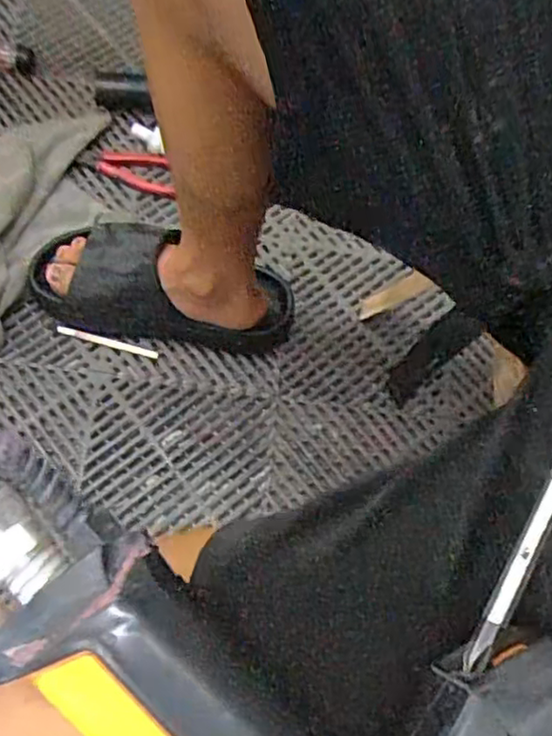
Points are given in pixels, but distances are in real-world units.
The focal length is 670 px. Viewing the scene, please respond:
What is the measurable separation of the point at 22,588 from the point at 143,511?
21.21 inches

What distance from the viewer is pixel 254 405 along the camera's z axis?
0.755 metres

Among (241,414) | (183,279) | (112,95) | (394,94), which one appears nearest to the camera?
(183,279)

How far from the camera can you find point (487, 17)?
3.093ft

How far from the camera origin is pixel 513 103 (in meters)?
1.105

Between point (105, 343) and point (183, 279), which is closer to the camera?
point (183, 279)

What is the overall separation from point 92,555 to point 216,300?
0.532 meters

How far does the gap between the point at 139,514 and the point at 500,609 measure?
21.62 inches

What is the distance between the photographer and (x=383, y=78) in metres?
0.966

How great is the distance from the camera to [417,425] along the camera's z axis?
2.515 feet

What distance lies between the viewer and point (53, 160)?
826 mm

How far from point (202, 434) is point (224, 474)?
1.99 inches

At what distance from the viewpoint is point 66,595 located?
0.171 metres

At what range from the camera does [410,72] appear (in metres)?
0.980

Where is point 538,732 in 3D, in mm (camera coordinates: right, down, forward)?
(68, 95, 176)

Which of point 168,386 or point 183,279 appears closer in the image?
point 183,279

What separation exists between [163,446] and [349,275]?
30.6cm

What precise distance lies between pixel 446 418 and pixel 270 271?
263mm

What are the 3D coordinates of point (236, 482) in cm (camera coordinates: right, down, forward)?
(-4.3, 12.5, 72.6)

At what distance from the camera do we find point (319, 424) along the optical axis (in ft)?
2.492

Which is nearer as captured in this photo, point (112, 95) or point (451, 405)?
point (451, 405)

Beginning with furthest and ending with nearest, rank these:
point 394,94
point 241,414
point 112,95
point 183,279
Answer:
point 394,94 → point 112,95 → point 241,414 → point 183,279

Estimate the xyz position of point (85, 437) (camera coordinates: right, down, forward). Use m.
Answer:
(-0.207, 0.076, 0.719)
